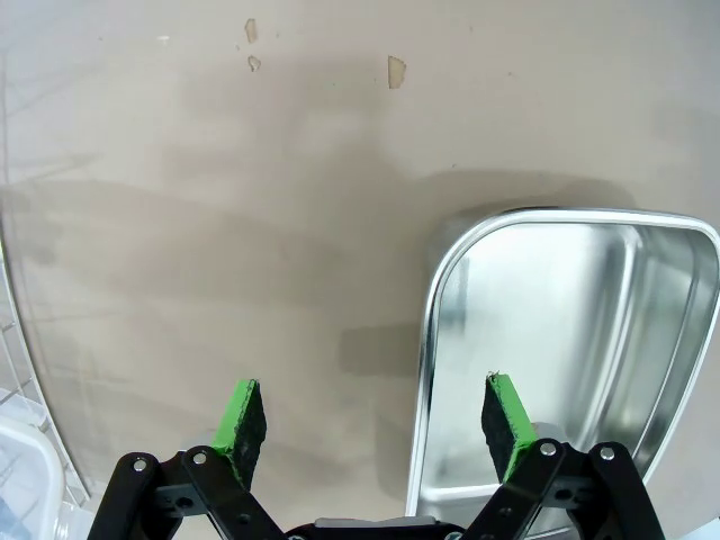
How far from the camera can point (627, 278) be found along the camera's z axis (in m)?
0.170

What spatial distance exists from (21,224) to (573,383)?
0.300m

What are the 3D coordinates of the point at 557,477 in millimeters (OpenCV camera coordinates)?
(49, 51, 84)

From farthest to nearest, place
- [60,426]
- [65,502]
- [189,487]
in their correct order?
[60,426]
[65,502]
[189,487]

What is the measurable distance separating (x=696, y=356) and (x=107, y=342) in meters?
0.277

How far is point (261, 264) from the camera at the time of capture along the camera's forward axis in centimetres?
16.7

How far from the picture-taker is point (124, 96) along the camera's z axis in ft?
0.466

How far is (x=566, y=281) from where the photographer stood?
0.171 meters

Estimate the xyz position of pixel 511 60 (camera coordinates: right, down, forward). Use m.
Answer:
(0.060, -0.084, 0.140)

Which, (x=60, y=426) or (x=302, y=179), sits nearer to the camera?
(x=302, y=179)

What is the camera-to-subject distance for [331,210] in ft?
0.525

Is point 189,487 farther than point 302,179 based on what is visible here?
No

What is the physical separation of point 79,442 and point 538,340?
0.280 m

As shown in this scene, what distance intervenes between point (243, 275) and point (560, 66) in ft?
0.527

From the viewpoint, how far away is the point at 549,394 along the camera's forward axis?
19.0 centimetres

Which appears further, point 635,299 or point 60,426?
point 60,426

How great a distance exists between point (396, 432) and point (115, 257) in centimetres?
16.1

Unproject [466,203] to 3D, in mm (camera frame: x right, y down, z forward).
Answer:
(43, -27, 159)

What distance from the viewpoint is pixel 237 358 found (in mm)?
181

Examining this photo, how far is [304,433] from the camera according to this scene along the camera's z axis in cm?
19.6

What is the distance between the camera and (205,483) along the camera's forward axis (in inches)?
3.24

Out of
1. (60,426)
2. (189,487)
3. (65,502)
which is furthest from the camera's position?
(60,426)

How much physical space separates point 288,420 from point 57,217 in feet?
0.503
